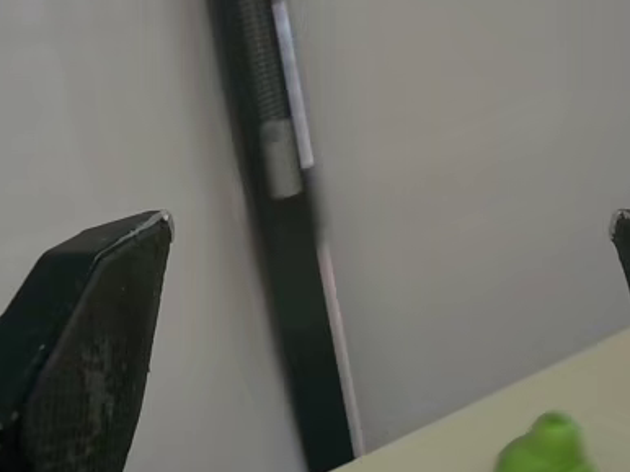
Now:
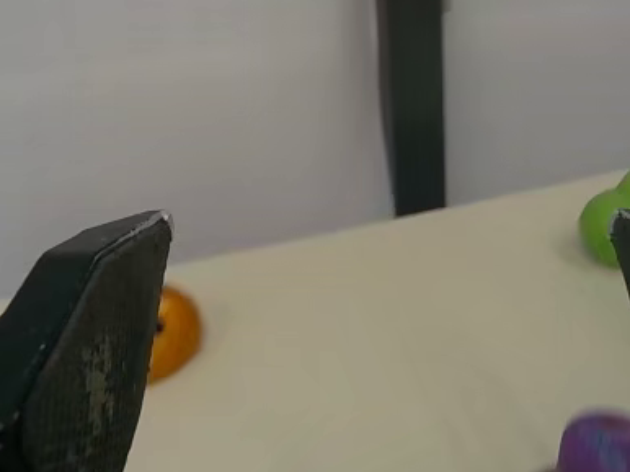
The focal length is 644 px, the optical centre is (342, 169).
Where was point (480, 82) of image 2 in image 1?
[368, 300]
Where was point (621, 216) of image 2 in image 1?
on the gripper
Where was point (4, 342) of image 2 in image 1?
on the gripper
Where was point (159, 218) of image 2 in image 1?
on the gripper
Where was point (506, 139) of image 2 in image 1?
[406, 353]
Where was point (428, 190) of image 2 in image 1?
[332, 424]
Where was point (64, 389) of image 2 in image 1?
on the gripper
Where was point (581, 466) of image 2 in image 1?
out of view
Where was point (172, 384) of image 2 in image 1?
out of view
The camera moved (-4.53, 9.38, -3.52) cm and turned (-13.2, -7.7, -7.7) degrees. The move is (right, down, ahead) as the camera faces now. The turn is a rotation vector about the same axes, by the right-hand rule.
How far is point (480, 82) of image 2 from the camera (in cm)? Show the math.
Match in image 1: (368, 300)
Lens distortion: small
Without the rotation = (368, 300) rotated by (13.2, 7.7, 7.7) degrees = (447, 159)
Shift in y = 159 - 82 = 77 px
Pixels from centre = 159 - 169 = -10 px
Depth = (focal length * move down - pixels from centre * move ahead) / shift = (644 * 9.38 - (-10) * (-3.52)) / 77 = (6040.72 - 35.2) / 77 = 6005.52 / 77 = 78.0 cm
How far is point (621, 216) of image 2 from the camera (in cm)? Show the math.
Match in image 1: it moves with the camera, so can't triangulate
Depth ~ 10.1 cm
